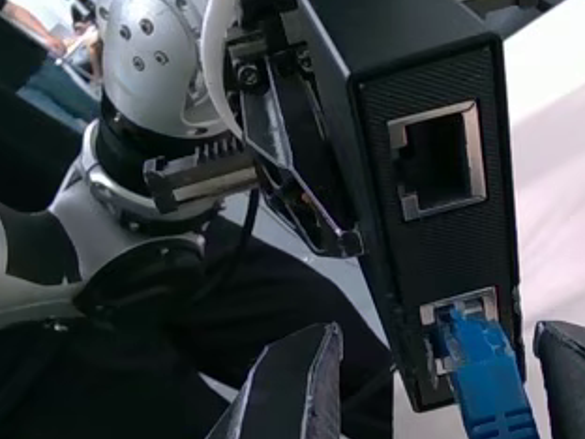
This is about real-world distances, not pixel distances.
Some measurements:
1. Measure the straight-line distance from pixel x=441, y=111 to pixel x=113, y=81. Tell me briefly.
Looks like 0.212 m.
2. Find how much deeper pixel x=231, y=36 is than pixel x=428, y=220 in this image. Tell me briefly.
Roughly 0.062 m.
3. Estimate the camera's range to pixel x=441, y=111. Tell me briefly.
The depth is 0.103 m.
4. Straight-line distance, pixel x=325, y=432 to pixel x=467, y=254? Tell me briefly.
Just about 0.046 m.
